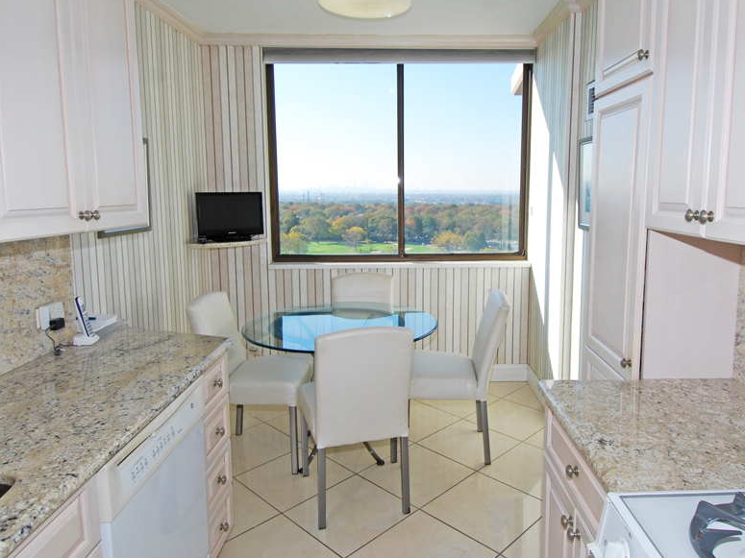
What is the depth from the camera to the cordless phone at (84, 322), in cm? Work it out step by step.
Edges: (81, 296), (79, 345)
Real span across the view ≈ 19.2 cm
Span in the image = √((81 − 79)² + (345 − 296)²) = 49 px
Focal length ≈ 510 px
Distance from the camera = focal length × real span / span in the image = 510 × 19.2 / 49 = 199.8 cm
